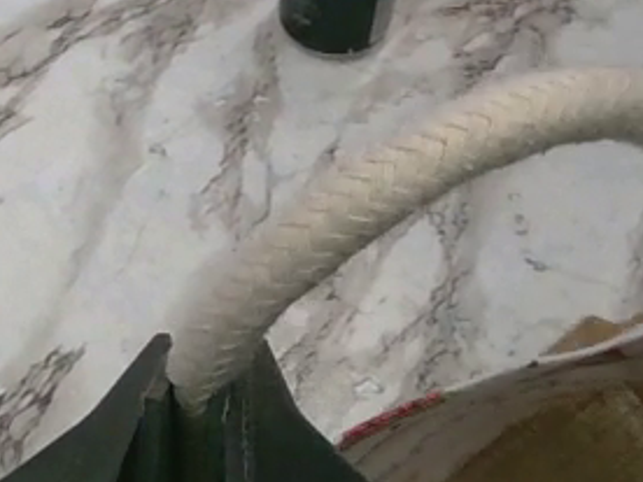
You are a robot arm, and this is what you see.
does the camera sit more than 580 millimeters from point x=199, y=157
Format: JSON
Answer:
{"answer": false}
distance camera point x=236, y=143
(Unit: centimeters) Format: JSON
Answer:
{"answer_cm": 42.6}
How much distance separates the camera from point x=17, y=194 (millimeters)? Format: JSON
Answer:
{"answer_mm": 395}
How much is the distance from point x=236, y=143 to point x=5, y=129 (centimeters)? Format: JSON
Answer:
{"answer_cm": 10.7}
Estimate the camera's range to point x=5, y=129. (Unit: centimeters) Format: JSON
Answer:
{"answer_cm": 41.2}
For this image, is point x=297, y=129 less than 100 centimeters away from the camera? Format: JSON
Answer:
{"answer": true}
